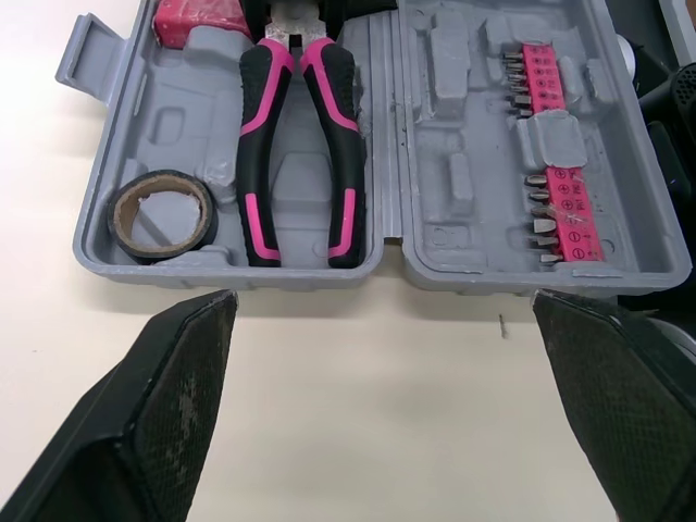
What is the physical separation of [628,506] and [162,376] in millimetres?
75

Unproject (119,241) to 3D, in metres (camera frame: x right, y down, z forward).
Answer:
(-0.091, -0.009, 0.169)

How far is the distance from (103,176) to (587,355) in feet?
0.602

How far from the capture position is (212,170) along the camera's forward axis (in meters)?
0.183

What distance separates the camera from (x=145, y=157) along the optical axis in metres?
0.193

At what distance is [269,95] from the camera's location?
0.178 m

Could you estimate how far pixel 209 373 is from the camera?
0.081 metres

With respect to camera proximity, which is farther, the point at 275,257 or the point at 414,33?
the point at 414,33

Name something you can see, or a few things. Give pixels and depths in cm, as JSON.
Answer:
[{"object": "tape roll", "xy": [162, 247], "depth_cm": 17.0}]

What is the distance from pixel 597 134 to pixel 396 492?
197 millimetres

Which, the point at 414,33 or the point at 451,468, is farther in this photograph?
the point at 414,33

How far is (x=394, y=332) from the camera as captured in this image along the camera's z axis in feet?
0.582

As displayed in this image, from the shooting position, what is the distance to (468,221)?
0.633ft

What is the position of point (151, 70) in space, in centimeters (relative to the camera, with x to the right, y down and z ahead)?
(-9.8, -9.7, 21.1)

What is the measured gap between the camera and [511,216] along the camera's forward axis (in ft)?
0.643

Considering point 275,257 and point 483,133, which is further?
point 483,133

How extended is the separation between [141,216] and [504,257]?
0.513ft

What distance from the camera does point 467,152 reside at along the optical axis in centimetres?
20.8
